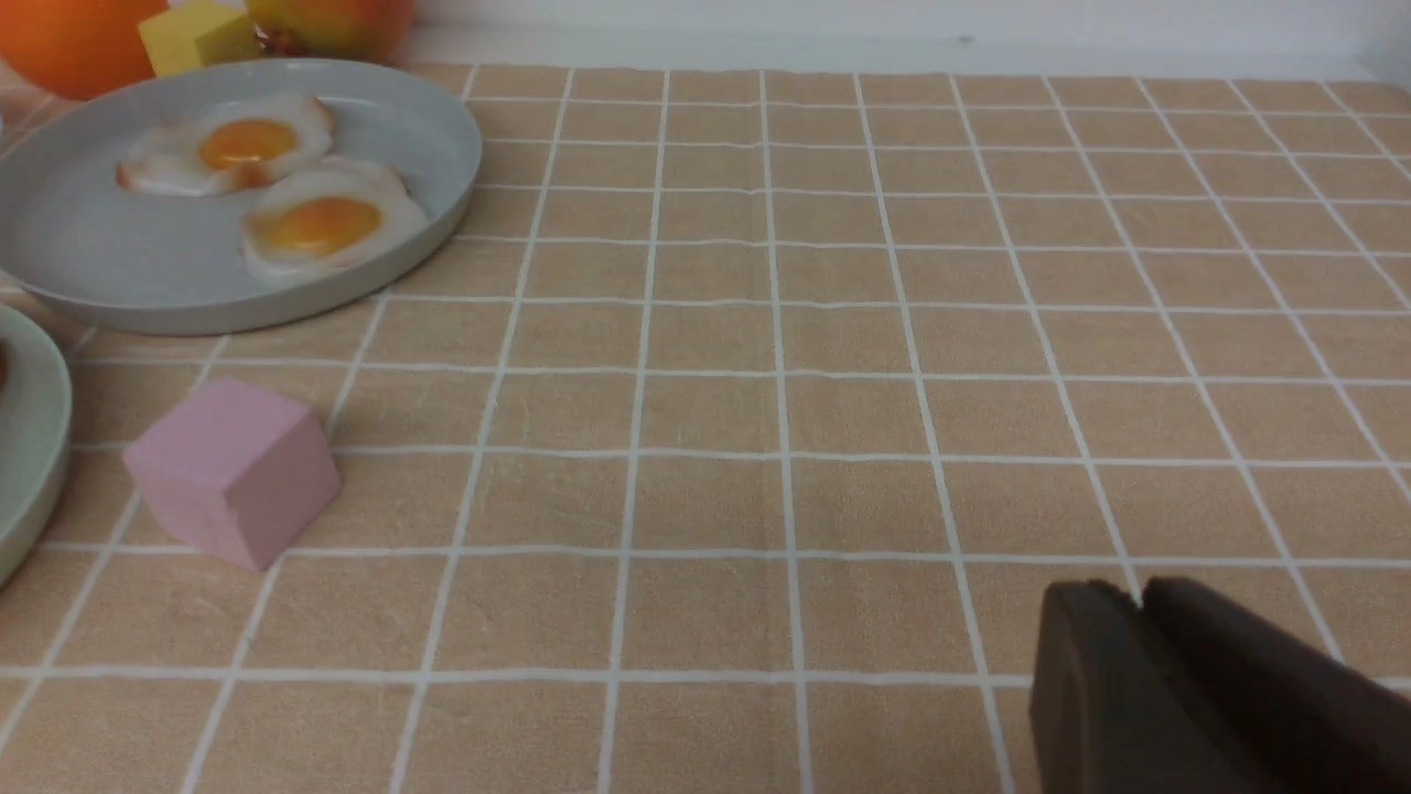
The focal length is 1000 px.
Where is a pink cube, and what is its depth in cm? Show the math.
Position in the image: (233, 470)
Opposite edges: (171, 534), (301, 404)
Apparent size = √((301 - 171)² + (534 - 404)²) = 184 px
True size ≈ 5.2 cm
Distance from the camera = focal length · true size / apparent size = 1000 · 5.2 / 184 = 28.3 cm
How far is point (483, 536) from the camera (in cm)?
29.0
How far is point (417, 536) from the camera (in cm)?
28.9
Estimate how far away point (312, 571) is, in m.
0.28
